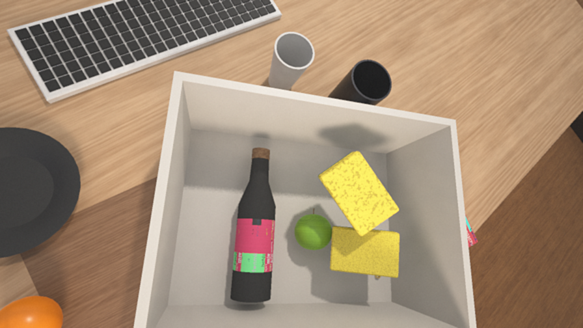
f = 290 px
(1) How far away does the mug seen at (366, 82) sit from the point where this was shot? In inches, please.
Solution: 21.5in
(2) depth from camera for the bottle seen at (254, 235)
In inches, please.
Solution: 16.6in
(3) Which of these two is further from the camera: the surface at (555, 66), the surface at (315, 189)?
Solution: The surface at (555, 66)
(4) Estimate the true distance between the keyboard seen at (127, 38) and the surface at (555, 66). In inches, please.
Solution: 42.0in
